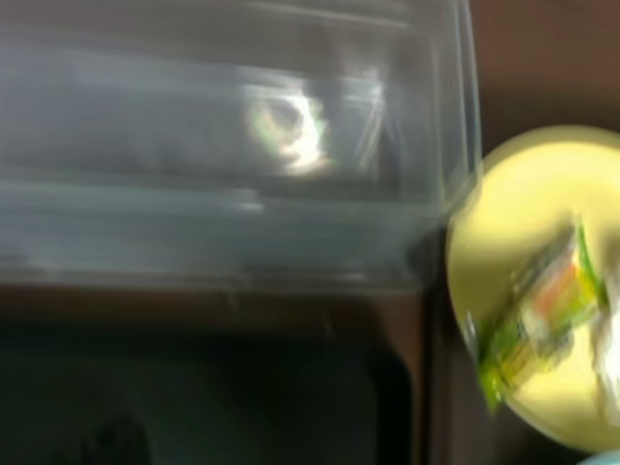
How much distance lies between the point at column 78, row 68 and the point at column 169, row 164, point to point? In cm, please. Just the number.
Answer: 8.5
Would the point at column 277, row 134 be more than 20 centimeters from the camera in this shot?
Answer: yes
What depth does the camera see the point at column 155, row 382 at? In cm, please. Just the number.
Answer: 27.1
